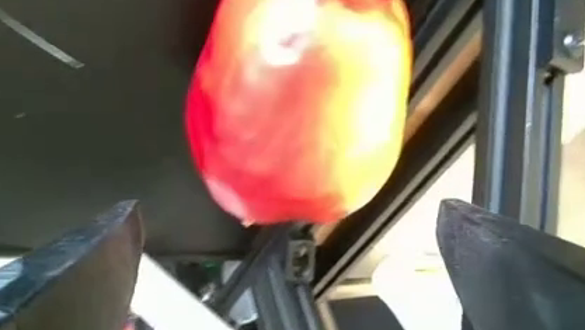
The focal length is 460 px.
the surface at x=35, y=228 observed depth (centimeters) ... 23.3
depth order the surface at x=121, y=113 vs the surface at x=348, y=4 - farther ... surface at x=121, y=113
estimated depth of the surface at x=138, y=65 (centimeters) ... 17.7
